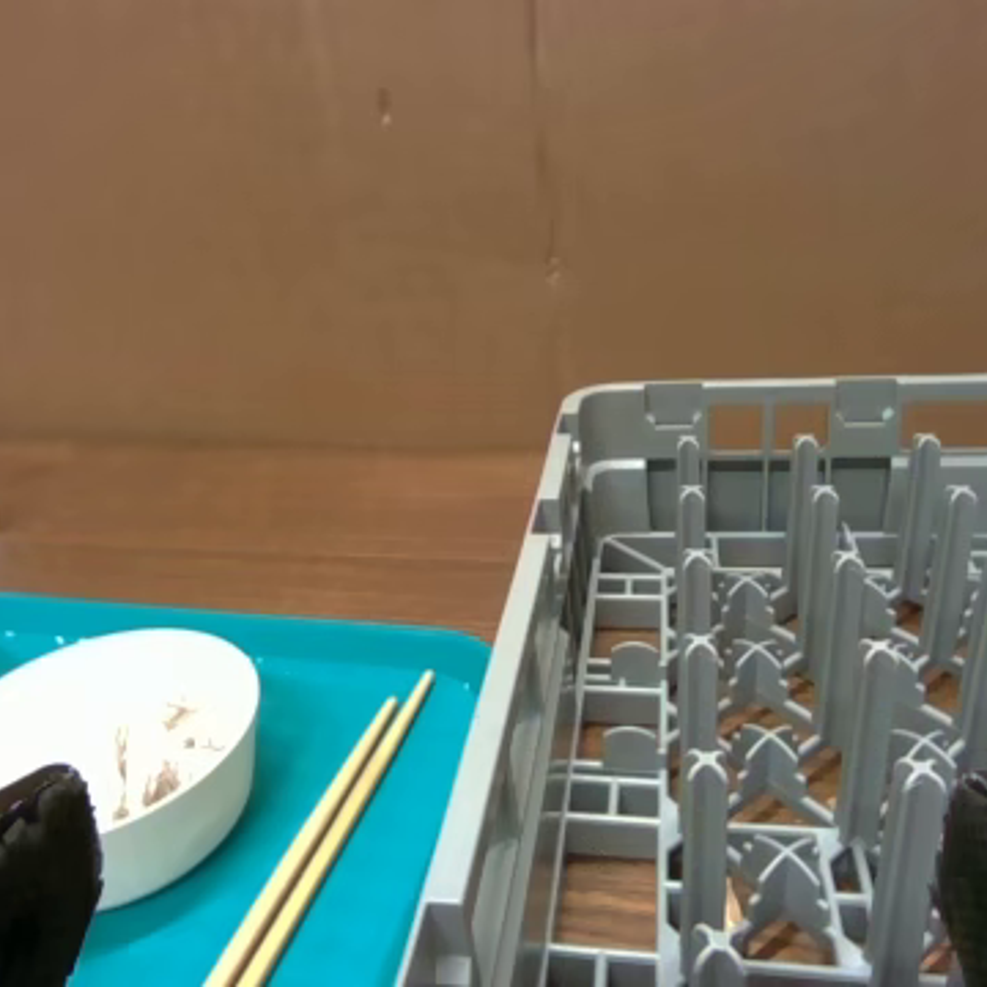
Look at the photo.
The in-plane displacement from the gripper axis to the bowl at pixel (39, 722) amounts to 7.6 inches left and 6.4 inches down.
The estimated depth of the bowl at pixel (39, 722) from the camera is 14.0 inches.
